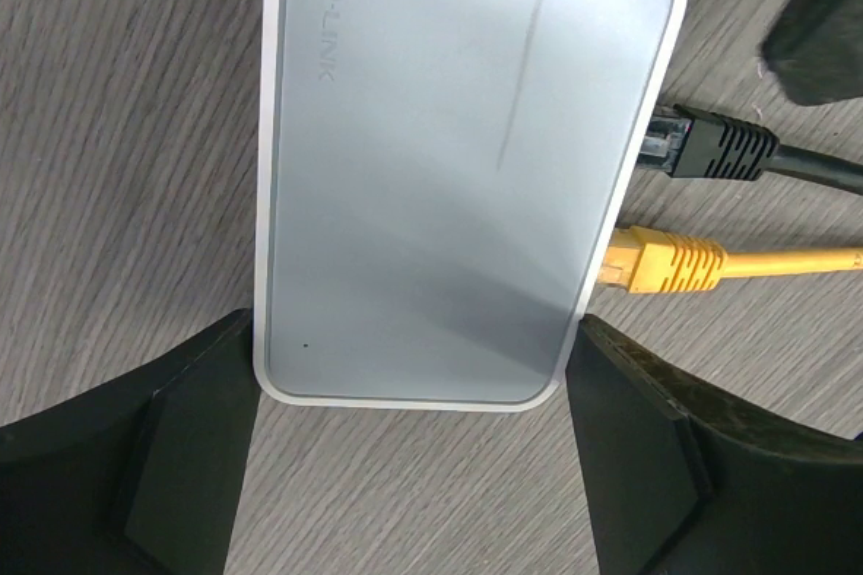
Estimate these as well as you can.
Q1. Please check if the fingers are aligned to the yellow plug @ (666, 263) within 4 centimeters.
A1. no

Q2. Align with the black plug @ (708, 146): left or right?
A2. right

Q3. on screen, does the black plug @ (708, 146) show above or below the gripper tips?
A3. above

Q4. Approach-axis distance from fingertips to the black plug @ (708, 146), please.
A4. 1.6 centimeters

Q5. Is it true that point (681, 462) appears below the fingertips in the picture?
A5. yes

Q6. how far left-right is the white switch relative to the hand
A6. right 0.8 centimeters

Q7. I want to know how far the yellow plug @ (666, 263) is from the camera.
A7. 14.0 centimeters

